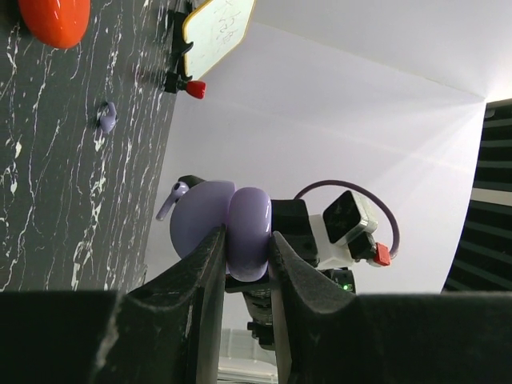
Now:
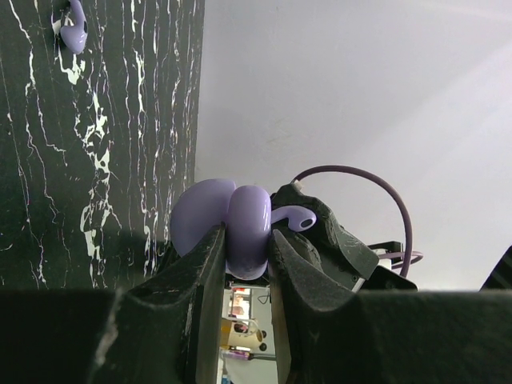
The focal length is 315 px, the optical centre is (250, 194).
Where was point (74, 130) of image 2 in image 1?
[89, 181]
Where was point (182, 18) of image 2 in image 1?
[157, 122]
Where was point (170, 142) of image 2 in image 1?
[134, 215]
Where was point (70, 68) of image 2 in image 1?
[98, 140]
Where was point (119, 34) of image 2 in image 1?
[123, 125]
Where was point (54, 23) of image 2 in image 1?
[98, 113]
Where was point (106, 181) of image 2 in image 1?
[94, 227]
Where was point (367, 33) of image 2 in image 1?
[297, 148]
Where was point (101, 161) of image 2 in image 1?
[95, 210]
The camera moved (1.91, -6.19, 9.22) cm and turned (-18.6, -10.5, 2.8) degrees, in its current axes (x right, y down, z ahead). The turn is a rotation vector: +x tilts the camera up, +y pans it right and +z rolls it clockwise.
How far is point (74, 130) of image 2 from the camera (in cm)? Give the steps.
In image 1: (89, 181)
Lens distortion: small
Without the rotation = (89, 181) rotated by (18.6, 10.5, -2.8) degrees = (146, 85)
Shift in x = 146 - 74 = 72 px
Pixels from centre = 146 - 250 = -104 px
Depth = (focal length × move right - pixels from centre × move ahead) / shift = (315 × 1.91 - (-104) × 9.22) / 72 = (601.65 - (-958.88)) / 72 = 1560.53 / 72 = 21.7 cm
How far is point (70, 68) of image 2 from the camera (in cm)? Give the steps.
In image 1: (98, 140)
Lens distortion: small
Without the rotation = (98, 140) rotated by (18.6, 10.5, -2.8) degrees = (147, 39)
Shift in x = 147 - 70 = 77 px
Pixels from centre = 147 - 250 = -103 px
Depth = (focal length × move right - pixels from centre × move ahead) / shift = (315 × 1.91 - (-103) × 9.22) / 77 = (601.65 - (-949.66)) / 77 = 1551.31 / 77 = 20.1 cm
